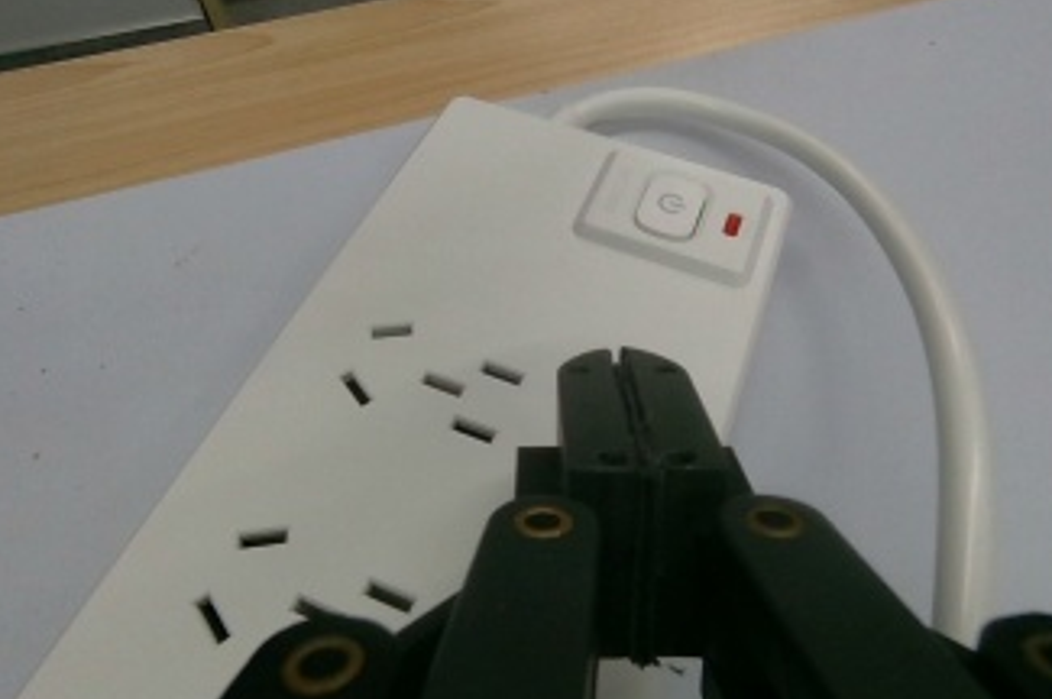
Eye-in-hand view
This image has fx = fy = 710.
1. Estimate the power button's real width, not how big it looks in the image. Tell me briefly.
About 13 millimeters across.
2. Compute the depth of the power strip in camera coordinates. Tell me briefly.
It's roughly 149 millimeters from the lens.
